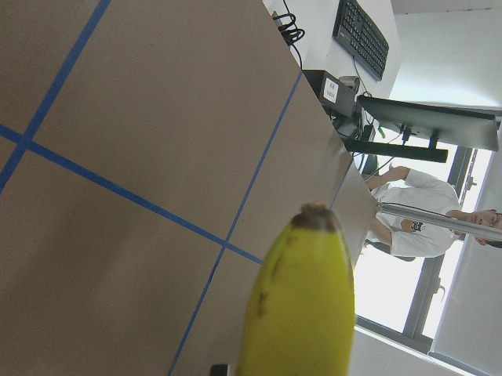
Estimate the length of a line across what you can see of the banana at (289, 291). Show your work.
True span ≈ 3.5 cm
Edge pixels: (253, 286), (354, 301)
Span in the image = √((354 − 253)² + (301 − 286)²) = 102 px
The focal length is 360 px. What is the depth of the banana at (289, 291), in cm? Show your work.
Depth = focal length × true span ÷ span in the image = 360 × 3.5 ÷ 102 = 12.4 cm
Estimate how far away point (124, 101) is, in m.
0.461
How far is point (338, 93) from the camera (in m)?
1.028
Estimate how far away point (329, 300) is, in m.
0.118
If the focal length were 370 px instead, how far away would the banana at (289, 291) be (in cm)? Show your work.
Depth = focal length × true span ÷ span in the image = 370 × 3.5 ÷ 102 = 12.7 cm
